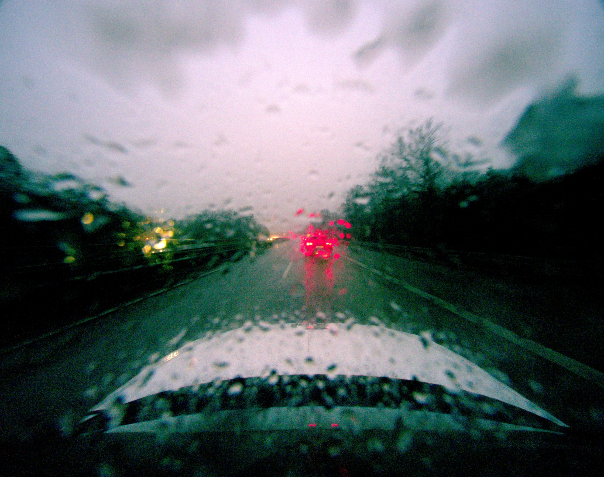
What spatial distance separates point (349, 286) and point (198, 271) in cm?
780

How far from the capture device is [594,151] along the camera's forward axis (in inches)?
332

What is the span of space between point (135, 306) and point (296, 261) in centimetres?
905

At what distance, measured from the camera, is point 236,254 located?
18286 mm

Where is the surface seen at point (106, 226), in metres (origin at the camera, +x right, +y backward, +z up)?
(-32.77, -37.00, 1.82)

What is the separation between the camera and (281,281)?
8.04 metres

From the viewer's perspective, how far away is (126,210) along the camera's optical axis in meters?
48.9

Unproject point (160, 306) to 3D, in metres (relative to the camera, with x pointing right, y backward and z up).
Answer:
(-3.36, -5.21, -1.58)

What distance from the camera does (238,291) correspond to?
6466mm

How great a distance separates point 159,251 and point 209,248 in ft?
15.4

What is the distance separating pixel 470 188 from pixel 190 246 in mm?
19367

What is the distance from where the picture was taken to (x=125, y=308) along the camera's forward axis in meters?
5.21

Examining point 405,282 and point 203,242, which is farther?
point 203,242

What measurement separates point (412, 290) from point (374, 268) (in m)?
4.18

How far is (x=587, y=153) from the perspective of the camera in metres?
8.49

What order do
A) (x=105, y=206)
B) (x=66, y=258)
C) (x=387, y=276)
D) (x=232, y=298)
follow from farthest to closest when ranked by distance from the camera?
(x=105, y=206), (x=387, y=276), (x=66, y=258), (x=232, y=298)

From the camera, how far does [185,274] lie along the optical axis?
9.70 m

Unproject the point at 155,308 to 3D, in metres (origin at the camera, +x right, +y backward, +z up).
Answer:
(-3.43, -5.12, -1.59)

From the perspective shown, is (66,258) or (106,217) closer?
(66,258)

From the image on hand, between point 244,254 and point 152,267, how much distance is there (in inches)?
378

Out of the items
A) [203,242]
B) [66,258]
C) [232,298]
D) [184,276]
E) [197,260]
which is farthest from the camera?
[203,242]

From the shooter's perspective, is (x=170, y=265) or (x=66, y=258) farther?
(x=170, y=265)

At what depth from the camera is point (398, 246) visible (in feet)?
90.4
